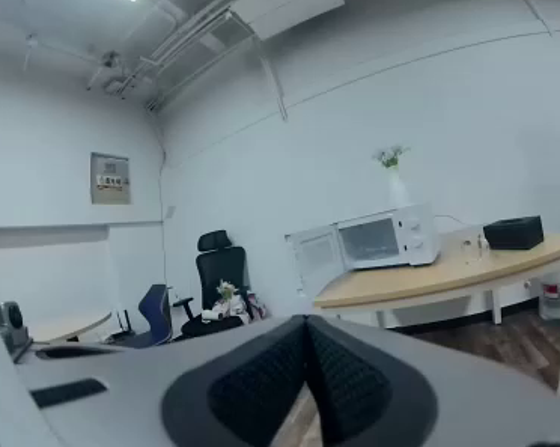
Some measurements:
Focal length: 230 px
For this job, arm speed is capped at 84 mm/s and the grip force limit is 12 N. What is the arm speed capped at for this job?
84 mm/s
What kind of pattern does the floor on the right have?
The floor has a dark brown wood-plank pattern.
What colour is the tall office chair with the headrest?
The tall office chair with the headrest is black.
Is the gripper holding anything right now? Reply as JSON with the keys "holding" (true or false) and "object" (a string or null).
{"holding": false, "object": null}
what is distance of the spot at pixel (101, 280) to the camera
2.03 metres
